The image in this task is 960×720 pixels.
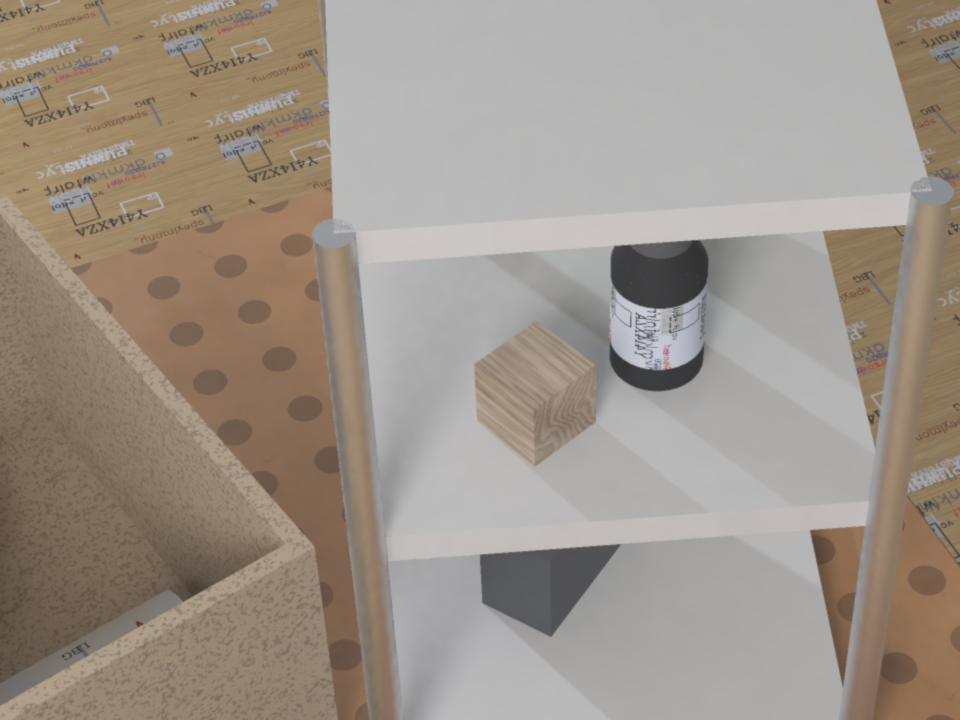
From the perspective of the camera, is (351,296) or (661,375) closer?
(351,296)

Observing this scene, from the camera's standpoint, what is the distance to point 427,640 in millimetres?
1243

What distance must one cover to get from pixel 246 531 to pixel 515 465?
0.147m

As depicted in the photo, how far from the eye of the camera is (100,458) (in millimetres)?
1317

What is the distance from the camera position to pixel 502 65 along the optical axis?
98.0 cm

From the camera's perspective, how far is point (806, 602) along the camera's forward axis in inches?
49.30

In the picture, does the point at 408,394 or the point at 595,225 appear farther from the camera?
the point at 408,394

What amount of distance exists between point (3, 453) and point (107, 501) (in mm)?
74

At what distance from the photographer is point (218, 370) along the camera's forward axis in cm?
140.5

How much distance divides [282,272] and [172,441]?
0.299 m

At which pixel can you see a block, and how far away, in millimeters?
(535, 393), 1055 millimeters

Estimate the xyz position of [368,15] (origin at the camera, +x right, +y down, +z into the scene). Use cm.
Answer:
(-4.7, -14.6, 100.6)

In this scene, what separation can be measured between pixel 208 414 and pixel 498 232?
49.6cm

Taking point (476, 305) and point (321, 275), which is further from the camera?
point (476, 305)

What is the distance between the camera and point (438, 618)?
1253 mm

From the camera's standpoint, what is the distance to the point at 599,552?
1257mm

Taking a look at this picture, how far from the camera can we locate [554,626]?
1240 millimetres

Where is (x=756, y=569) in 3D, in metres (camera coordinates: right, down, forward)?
(0.148, 0.112, 1.268)
